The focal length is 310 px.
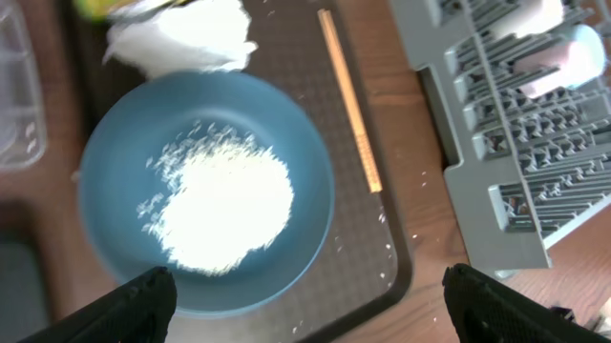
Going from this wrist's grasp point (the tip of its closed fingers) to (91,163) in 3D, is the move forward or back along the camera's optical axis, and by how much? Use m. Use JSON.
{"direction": "forward", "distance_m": 0.120}

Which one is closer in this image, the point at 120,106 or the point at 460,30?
the point at 120,106

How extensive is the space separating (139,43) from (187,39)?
39 mm

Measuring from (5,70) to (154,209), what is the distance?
0.152 meters

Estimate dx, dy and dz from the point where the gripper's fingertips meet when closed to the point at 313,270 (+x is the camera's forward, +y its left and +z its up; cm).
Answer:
(23.2, -0.7, -7.0)

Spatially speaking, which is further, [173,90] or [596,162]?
[596,162]

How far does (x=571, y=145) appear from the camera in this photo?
0.593 metres

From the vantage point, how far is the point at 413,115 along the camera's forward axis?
0.446 meters

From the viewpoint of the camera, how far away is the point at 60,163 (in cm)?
24.4

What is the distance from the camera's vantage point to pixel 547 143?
56.1cm

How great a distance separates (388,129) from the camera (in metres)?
0.419

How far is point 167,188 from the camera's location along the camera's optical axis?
0.892ft

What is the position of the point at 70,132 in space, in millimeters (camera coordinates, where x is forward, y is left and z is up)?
(250, 194, 32)

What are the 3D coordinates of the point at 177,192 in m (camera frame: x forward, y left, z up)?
(0.275, 0.116, -0.018)

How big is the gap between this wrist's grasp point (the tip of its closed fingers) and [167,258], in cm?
20.7

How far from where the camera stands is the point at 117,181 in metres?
0.245

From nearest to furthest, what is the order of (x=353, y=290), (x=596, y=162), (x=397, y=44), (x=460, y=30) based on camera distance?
(x=353, y=290) < (x=460, y=30) < (x=397, y=44) < (x=596, y=162)

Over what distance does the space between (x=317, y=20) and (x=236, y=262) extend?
0.305 metres

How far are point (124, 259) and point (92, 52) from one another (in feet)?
0.596

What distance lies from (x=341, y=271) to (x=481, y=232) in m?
0.216

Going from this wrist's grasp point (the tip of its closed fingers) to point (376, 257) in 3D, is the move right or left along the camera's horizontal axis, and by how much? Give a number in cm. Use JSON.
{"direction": "right", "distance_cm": 8.2}

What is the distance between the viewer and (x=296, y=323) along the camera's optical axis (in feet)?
1.012

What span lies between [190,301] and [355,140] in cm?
25.2

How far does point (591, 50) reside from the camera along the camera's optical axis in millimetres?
519

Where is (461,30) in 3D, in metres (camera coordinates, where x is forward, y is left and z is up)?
(0.384, -0.192, 0.177)

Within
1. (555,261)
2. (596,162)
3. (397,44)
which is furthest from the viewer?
(596,162)

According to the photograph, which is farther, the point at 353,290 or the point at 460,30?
the point at 460,30
